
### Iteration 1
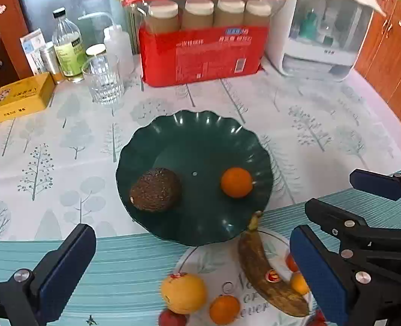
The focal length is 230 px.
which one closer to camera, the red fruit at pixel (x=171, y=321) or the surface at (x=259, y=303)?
The nearer one is the red fruit at pixel (x=171, y=321).
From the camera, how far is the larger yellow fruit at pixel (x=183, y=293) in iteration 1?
Its depth is about 22.8 cm.

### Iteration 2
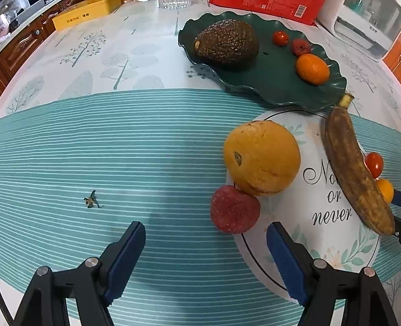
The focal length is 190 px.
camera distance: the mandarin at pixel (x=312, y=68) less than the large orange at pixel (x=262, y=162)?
nope

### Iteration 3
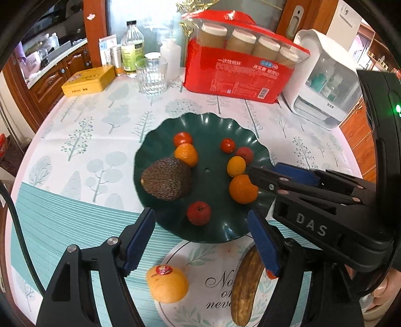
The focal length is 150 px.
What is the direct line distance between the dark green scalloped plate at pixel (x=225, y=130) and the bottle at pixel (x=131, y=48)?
It's about 37.2 cm.
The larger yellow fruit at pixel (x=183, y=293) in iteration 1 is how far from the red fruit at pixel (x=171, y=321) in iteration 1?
The distance is about 4.3 cm.
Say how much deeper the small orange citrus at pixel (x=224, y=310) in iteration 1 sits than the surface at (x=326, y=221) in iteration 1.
I'd say 9.2 cm.
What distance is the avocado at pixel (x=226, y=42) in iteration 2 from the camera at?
Maybe 16.0 cm.
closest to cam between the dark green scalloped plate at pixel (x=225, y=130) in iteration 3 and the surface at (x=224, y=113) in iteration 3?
The dark green scalloped plate at pixel (x=225, y=130) in iteration 3 sits closer.
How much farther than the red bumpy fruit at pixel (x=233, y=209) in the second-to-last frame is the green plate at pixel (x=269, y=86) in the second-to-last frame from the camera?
By about 8.3 cm.
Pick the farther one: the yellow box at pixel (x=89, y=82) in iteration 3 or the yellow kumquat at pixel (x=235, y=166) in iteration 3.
It's the yellow box.
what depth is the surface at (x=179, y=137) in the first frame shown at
About 40.4 cm from the camera.
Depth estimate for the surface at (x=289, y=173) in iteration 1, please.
It's about 38.3 cm away.
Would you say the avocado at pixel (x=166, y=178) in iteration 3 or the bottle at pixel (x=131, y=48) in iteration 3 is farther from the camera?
The more distant is the bottle.
